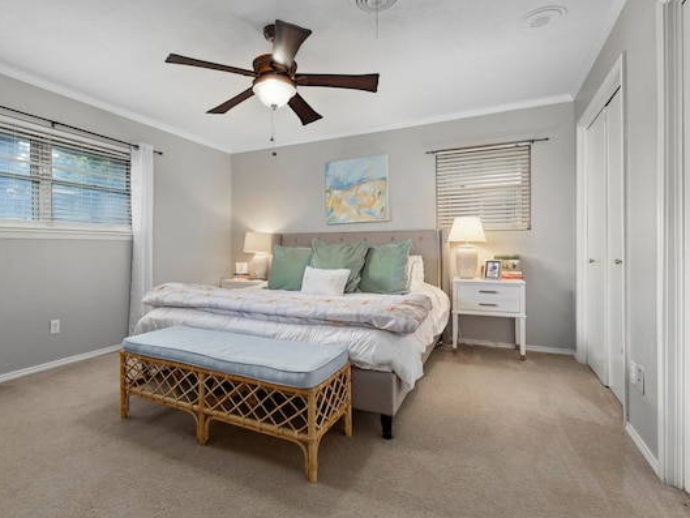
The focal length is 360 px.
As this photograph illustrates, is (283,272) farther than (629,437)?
Yes

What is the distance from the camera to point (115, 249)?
347cm

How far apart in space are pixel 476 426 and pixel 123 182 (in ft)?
12.4

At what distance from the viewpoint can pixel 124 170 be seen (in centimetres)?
360

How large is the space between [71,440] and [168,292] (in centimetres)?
112

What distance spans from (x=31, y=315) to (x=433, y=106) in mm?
4053

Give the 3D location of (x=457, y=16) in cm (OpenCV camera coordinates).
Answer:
(67, -147, 231)

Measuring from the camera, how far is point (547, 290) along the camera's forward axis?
367 cm

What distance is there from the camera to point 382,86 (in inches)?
127

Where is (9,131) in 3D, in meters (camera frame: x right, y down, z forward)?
(-2.64, -1.00, 2.69)

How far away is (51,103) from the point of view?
9.64 feet

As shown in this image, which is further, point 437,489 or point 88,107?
point 88,107

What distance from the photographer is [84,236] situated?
3184mm

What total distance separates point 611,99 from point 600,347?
179 centimetres

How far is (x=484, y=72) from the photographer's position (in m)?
3.06

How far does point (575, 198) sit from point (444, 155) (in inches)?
50.3

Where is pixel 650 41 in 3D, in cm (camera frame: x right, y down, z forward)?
(143, -103, 186)

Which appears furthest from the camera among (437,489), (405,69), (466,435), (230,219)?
(230,219)

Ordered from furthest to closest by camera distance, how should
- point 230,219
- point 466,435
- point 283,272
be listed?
point 230,219 → point 283,272 → point 466,435

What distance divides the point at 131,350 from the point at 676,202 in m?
2.78

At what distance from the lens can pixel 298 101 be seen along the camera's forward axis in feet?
8.31

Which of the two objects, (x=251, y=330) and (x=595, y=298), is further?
(x=595, y=298)

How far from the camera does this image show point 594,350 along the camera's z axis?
310cm
